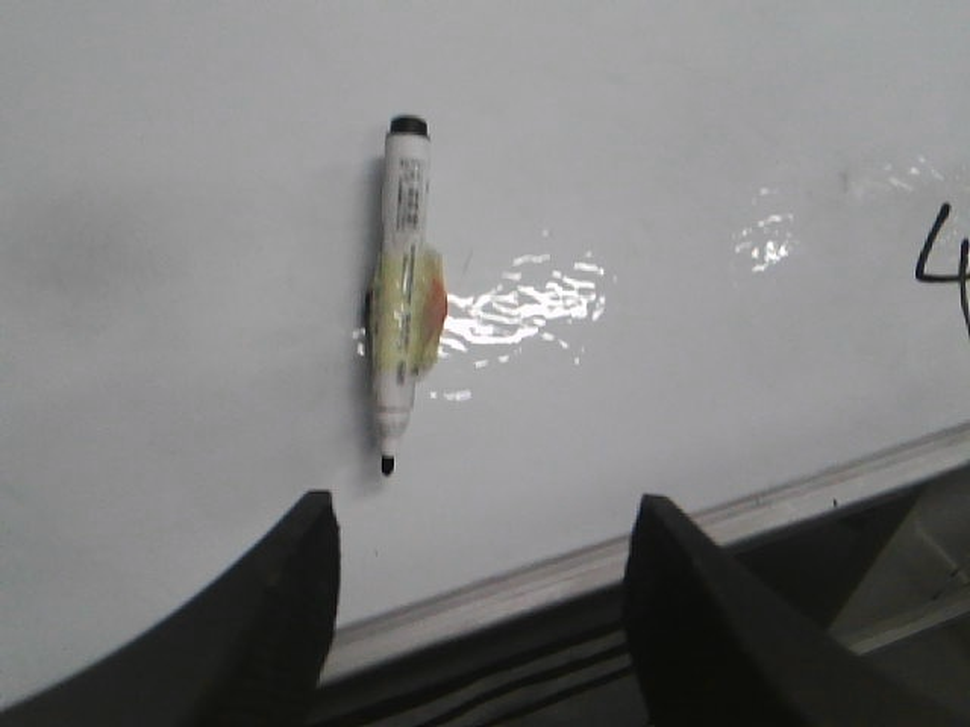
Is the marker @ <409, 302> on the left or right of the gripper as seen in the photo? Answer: For the marker @ <409, 302>, it's left.
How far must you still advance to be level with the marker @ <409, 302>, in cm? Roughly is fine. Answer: About 15 centimetres.
